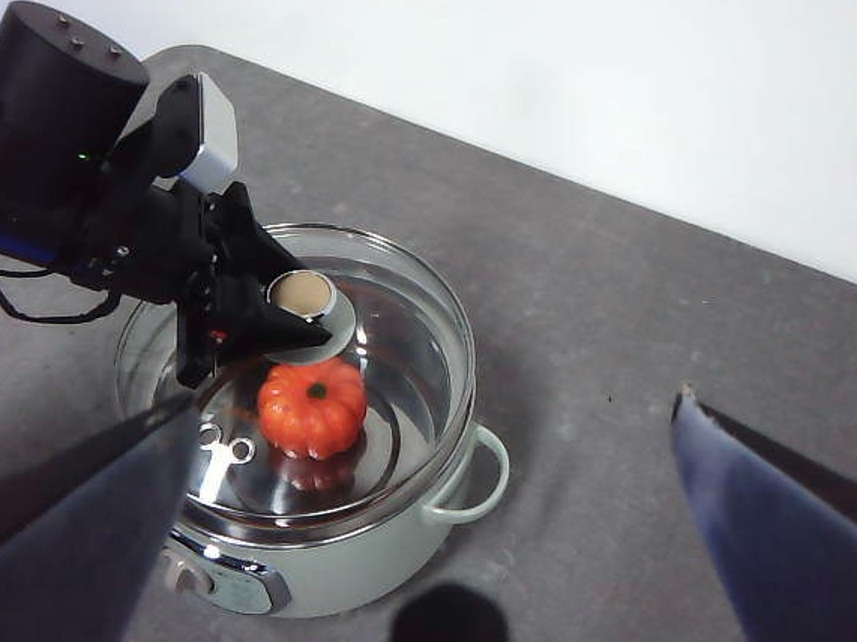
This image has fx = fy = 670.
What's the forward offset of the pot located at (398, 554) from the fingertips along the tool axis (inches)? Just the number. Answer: 9.0
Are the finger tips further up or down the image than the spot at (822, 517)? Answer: up
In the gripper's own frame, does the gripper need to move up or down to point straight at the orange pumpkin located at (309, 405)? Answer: down
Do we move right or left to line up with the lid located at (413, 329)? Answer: left
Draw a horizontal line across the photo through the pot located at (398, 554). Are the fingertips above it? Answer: yes
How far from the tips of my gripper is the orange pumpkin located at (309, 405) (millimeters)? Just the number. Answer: 367
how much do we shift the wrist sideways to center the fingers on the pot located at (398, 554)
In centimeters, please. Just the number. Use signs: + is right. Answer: -2.5
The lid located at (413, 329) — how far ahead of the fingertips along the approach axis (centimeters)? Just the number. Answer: 36.6
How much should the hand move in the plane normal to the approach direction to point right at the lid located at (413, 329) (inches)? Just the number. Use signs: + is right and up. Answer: [-0.7, -6.2]
